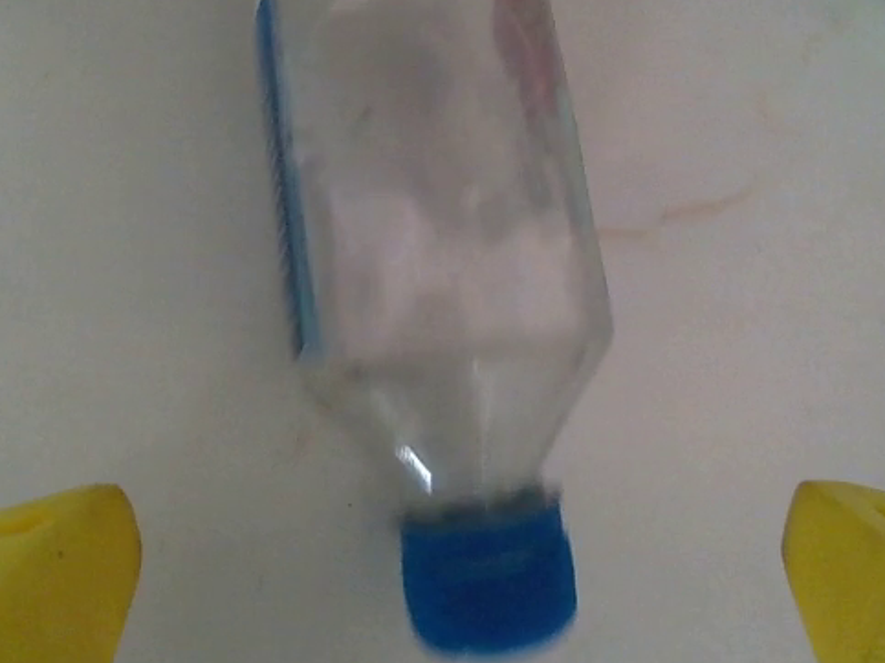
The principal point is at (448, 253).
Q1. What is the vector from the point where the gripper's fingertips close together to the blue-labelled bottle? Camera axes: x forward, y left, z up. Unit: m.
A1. [0.023, 0.002, 0.031]

